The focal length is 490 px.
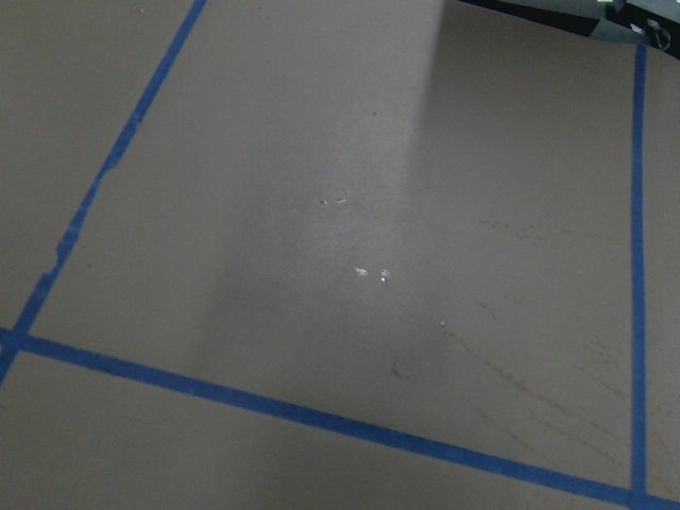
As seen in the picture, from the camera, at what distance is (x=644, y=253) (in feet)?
1.25

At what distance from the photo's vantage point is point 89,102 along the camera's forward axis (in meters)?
0.37

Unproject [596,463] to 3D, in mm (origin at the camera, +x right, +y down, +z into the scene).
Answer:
(163, 135, 313)

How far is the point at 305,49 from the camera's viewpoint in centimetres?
42.0

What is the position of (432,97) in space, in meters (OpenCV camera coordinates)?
(0.078, -0.133, 0.417)

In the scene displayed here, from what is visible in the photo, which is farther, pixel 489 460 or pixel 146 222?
pixel 146 222

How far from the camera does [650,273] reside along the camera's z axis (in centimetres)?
37.5

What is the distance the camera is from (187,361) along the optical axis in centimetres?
30.6

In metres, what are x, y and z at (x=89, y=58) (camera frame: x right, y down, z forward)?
(-0.199, -0.154, 0.388)

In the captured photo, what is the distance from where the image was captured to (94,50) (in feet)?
1.28

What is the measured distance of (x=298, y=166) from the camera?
373mm

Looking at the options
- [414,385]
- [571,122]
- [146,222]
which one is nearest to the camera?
[414,385]

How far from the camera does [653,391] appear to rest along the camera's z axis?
33.8cm

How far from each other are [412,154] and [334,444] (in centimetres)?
22.4

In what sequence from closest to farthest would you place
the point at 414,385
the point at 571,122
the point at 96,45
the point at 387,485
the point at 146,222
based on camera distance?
the point at 387,485
the point at 414,385
the point at 146,222
the point at 96,45
the point at 571,122

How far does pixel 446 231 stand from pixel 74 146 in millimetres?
279

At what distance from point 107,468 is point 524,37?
1.578 ft

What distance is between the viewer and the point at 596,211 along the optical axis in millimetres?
391

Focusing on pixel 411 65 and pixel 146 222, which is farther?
pixel 411 65

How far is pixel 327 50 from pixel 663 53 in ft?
1.08

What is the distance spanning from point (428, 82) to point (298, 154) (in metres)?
0.14

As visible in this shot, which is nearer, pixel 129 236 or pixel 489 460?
pixel 489 460

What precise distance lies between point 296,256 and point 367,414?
0.12 metres
